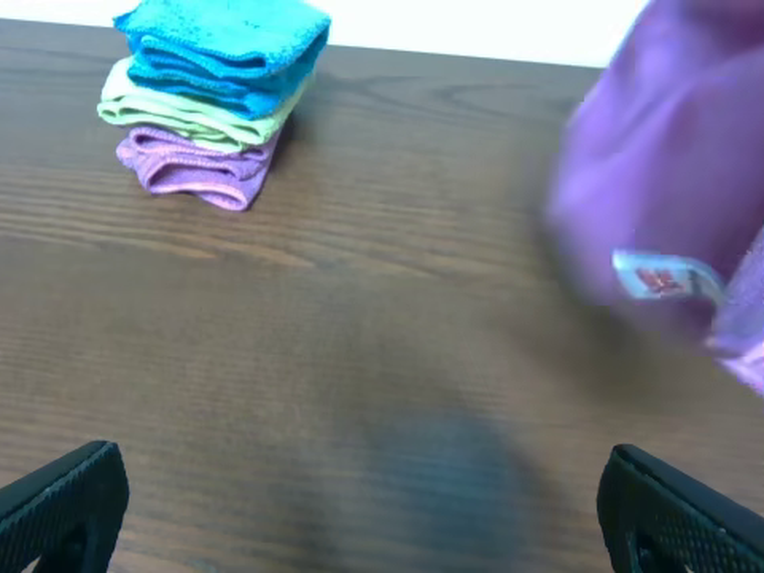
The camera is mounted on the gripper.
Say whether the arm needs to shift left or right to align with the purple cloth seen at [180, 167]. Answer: Left
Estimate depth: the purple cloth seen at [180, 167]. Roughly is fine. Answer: 35 cm
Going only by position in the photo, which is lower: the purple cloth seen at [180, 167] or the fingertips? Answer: The fingertips
